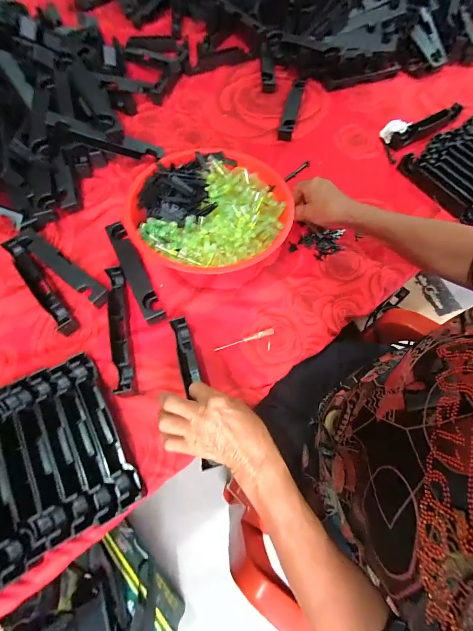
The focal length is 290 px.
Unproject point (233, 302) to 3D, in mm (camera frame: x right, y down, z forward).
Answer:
(-5, -20, 444)

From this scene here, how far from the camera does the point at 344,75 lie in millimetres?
716

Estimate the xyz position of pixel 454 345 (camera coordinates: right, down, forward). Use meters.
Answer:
(0.177, 0.025, 0.233)

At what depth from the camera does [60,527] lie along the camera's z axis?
302 mm

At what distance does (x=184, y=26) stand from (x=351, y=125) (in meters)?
0.601

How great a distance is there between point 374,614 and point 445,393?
190 millimetres

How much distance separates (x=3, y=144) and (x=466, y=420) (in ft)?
2.445

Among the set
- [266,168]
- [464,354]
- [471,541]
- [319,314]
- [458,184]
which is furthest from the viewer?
[458,184]

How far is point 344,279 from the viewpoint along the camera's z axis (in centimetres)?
47.7

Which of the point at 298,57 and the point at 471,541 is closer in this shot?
the point at 471,541

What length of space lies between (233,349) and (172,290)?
0.138m

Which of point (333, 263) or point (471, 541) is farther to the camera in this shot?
point (333, 263)

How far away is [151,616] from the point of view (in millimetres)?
605

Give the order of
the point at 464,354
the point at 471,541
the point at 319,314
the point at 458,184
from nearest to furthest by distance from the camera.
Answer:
1. the point at 471,541
2. the point at 464,354
3. the point at 319,314
4. the point at 458,184

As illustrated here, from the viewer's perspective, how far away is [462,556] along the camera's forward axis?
0.532 ft

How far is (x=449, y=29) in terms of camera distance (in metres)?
0.697

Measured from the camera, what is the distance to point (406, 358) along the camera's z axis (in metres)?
0.279

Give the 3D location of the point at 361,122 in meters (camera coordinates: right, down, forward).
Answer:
(0.284, -0.437, 0.659)

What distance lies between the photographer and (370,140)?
0.626 metres

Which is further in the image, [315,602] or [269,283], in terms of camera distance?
[269,283]

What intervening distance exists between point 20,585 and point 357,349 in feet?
1.689

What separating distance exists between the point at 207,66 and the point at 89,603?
4.205ft

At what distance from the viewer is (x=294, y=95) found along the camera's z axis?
2.334ft
